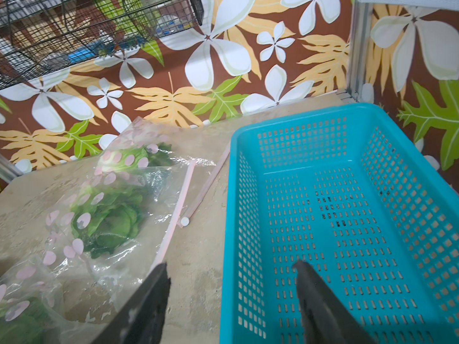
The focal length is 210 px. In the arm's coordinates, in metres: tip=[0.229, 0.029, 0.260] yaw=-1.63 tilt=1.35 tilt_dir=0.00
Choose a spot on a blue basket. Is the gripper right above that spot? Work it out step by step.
Blue basket: pixel (353, 134)
Spot straight below the gripper: below the picture
Offset right in the picture: about 0.184 m
Offset up in the picture: about 0.289 m
Picture right, in the arm's axes = (cos(yaw), sin(yaw)) = (cos(-1.63), sin(-1.63)) = (-0.059, -0.998)
Picture up, in the arm's axes = (-sin(yaw), cos(yaw)) = (0.998, -0.059)
Move = offset right * picture right + offset up * picture up = 0.184 * (-0.059, -0.998) + 0.289 * (0.998, -0.059) = (0.278, -0.201) m
Goal = tip + move = (0.229, 0.029) + (0.278, -0.201) = (0.507, -0.172) m
Length of the move = sqrt(0.278^2 + (-0.201)^2) = 0.343 m
Lined up (within 0.02 m)? 0.343 >= 0.02, so no
